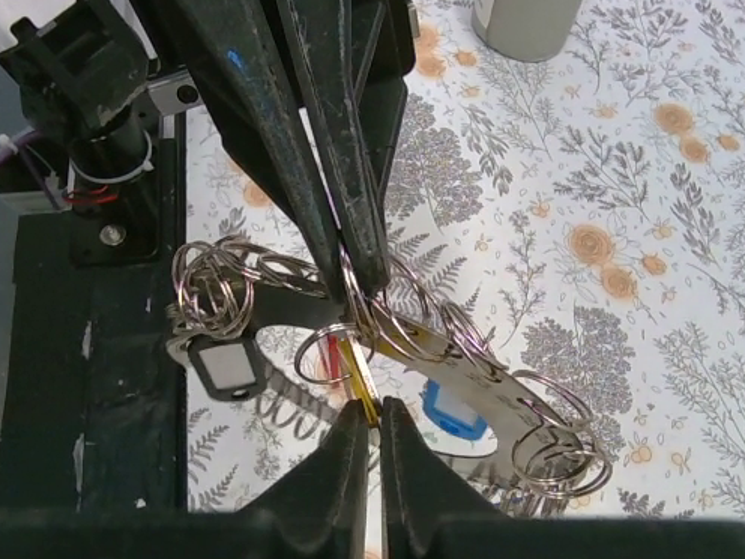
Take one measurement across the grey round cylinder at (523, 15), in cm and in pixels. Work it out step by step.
True size ≈ 9.8 cm
Endpoints: (472, 15), (576, 15)
Size in the image = 576 - 472 = 104 px
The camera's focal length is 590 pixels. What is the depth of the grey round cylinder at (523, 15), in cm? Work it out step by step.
Depth = focal length · true size / size in the image = 590 · 9.8 / 104 = 55.6 cm
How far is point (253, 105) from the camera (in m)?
0.115
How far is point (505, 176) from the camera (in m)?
0.524
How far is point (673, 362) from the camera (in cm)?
45.8
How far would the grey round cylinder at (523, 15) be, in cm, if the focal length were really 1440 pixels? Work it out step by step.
Depth = focal length · true size / size in the image = 1440 · 9.8 / 104 = 135.7 cm
